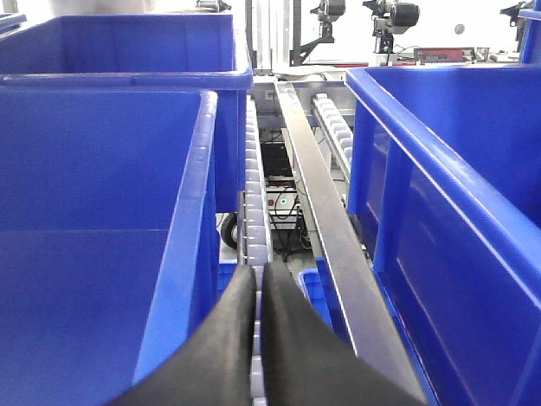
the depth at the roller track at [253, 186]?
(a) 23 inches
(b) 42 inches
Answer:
a
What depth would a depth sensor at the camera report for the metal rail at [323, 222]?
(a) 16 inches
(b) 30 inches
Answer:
a
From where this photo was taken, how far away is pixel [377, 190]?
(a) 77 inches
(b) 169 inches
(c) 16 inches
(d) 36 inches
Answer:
c
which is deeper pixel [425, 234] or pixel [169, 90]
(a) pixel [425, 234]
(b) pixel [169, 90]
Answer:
b
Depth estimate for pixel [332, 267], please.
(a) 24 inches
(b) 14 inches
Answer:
b
